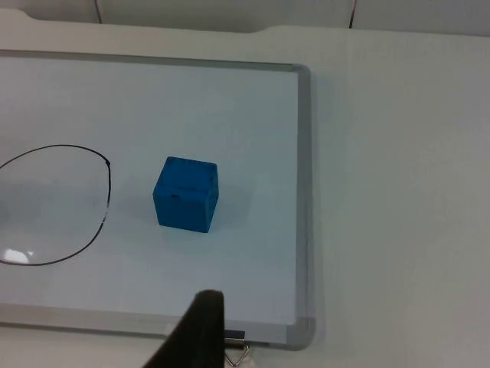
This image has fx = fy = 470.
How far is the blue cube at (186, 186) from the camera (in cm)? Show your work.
True size ≈ 6.9 cm
Edges: (179, 228), (192, 159)
Size in pixels = sqrt((192 - 179)^2 + (228 - 159)^2) = 70 px
Depth = focal length * true size / size in pixels = 470 * 6.9 / 70 = 46.3 cm
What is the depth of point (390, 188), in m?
0.503
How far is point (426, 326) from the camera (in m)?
0.403
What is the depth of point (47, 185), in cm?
50.0
